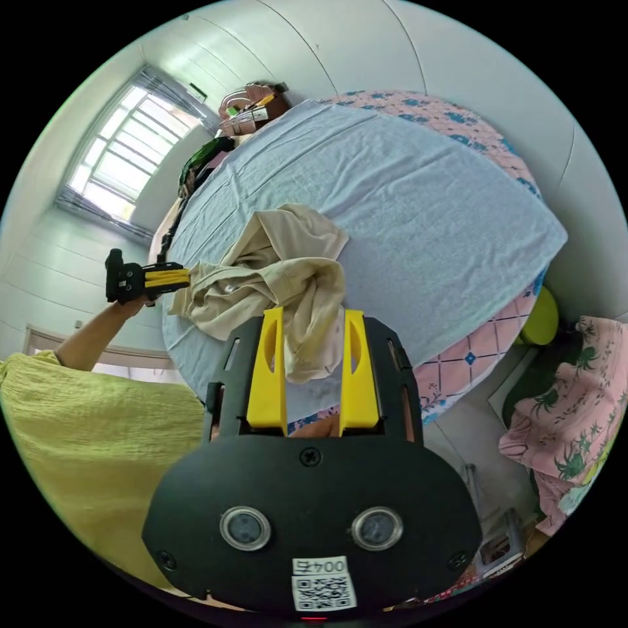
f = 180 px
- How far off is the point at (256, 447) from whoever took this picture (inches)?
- It's about 1.8 inches away.
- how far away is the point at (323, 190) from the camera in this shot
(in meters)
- 0.382 meters from the camera.
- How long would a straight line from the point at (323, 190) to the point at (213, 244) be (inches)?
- The distance is about 16.3 inches.
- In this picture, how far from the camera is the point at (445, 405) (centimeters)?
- About 20.9 centimeters.
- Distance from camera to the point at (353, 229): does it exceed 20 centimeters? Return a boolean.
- true
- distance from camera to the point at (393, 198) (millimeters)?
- The depth is 299 millimeters.
